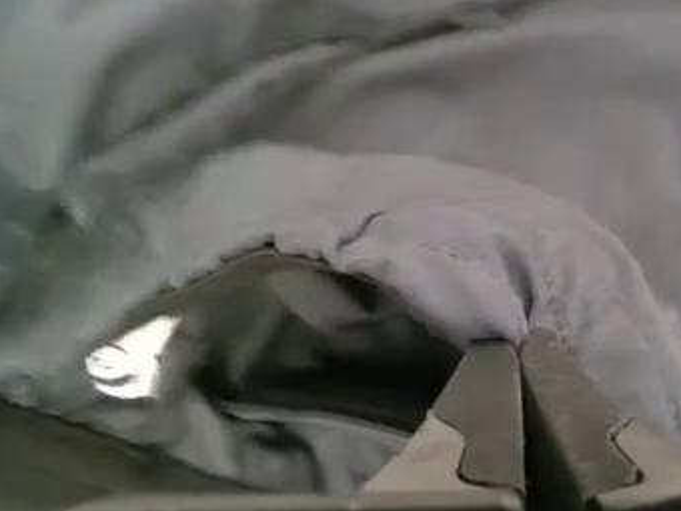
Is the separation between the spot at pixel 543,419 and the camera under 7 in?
Yes
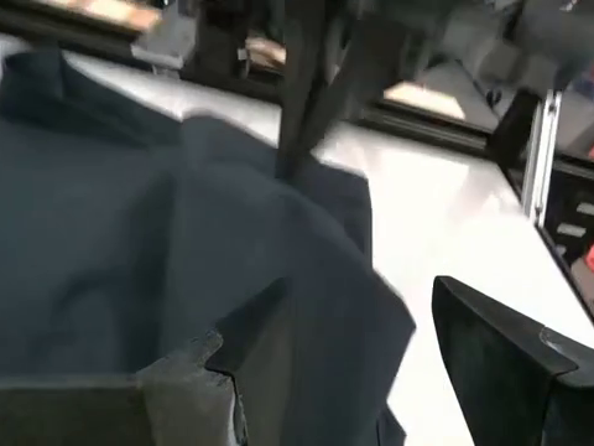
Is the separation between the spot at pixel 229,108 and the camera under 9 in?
No
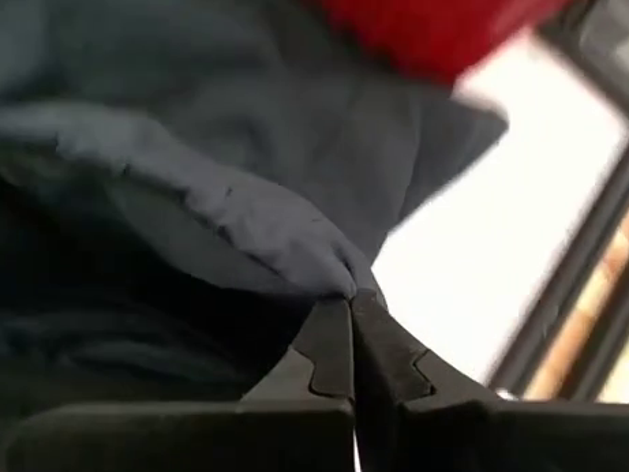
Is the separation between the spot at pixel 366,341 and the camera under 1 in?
No
